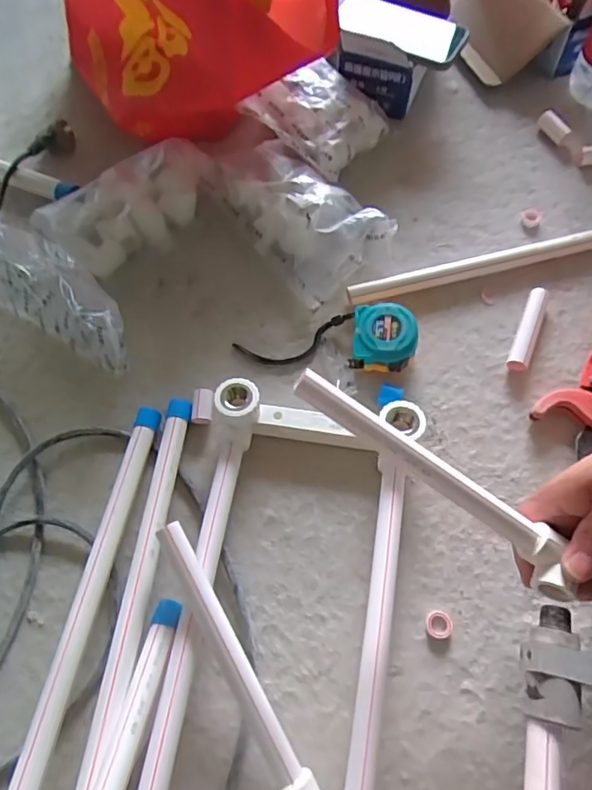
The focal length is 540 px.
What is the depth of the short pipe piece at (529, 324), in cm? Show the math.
Edge pixels: (542, 287), (514, 371)
Physical size ≈ 8.9 cm
Size in the image = sqrt((542 - 514)^2 + (371 - 287)^2) = 89 px
Depth = focal length * physical size / size in the image = 540 * 8.9 / 89 = 54.0 cm
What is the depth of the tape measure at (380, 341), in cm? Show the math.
Edge pixels: (384, 302), (384, 371)
Physical size ≈ 6.9 cm
Size in the image = 371 - 302 = 69 px
Depth = focal length * physical size / size in the image = 540 * 6.9 / 69 = 54.0 cm
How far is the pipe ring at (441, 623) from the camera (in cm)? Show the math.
Edge pixels: (439, 610), (439, 640)
Physical size ≈ 2.5 cm
Size in the image = 640 - 610 = 30 px
Depth = focal length * physical size / size in the image = 540 * 2.5 / 30 = 45.0 cm
